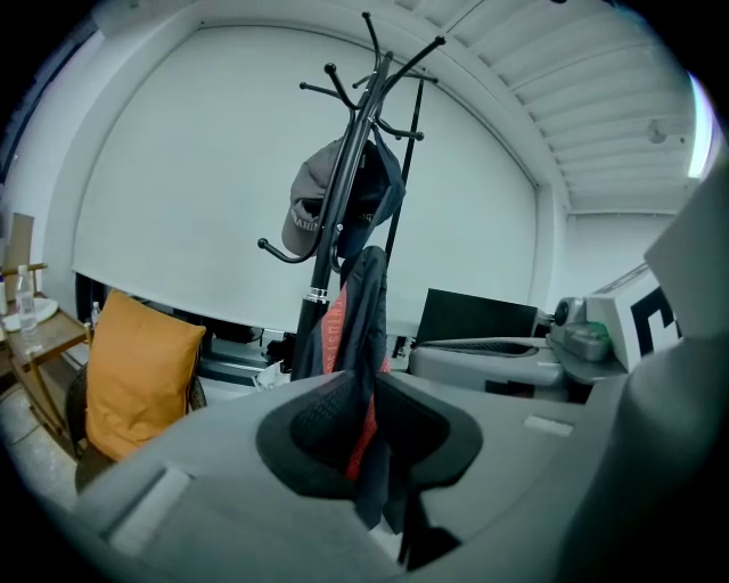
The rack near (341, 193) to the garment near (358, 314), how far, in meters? 0.22 m
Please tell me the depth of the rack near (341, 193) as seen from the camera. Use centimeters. 27 cm
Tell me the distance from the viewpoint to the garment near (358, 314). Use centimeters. 17 cm
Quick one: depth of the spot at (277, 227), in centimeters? 58 cm
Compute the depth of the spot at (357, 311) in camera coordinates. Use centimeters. 17 cm
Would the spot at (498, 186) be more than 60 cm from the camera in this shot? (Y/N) Y
